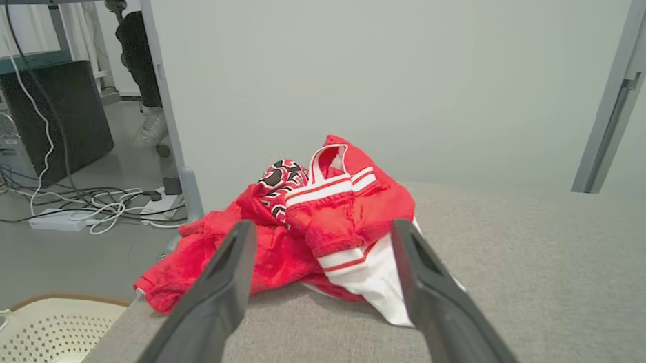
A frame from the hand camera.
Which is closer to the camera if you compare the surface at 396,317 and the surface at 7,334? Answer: The surface at 396,317.
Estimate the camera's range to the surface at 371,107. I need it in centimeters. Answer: 78.5 cm.
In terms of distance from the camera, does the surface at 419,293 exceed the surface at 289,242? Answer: No.
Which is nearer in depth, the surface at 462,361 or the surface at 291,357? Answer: The surface at 462,361.
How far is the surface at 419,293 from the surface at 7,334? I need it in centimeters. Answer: 92.1 cm.
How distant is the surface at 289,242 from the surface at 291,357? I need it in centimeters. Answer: 10.1 cm.
